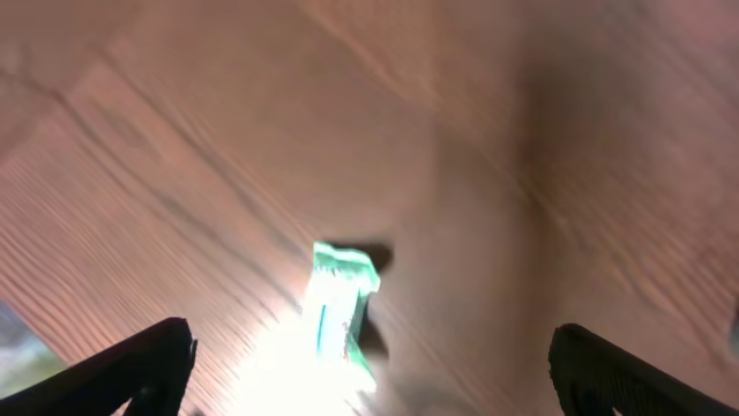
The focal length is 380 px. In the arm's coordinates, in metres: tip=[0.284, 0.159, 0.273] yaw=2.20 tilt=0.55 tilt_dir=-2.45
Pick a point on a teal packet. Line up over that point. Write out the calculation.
Teal packet: pixel (344, 277)
Going straight down, the gripper lands at: (382, 269)
Error right in the image ≈ -0.034 m
Error up in the image ≈ -0.005 m
Image right, in the arm's axes = (cos(yaw), sin(yaw)) = (cos(2.20), sin(2.20)) = (-0.589, 0.808)
Image up, in the arm's axes = (-sin(yaw), cos(yaw)) = (-0.808, -0.589)
Move = error right · image right + error up · image up = -0.034 · (-0.589, 0.808) + (-0.005) · (-0.808, -0.589) = (0.024, -0.025) m
Target = tip + move = (0.284, 0.159) + (0.024, -0.025) = (0.308, 0.134) m
Length of the move = √(0.024² + (-0.025)²) = 0.035 m
Lined up before the move (within 0.02 m)? 0.035 ≥ 0.02, so no
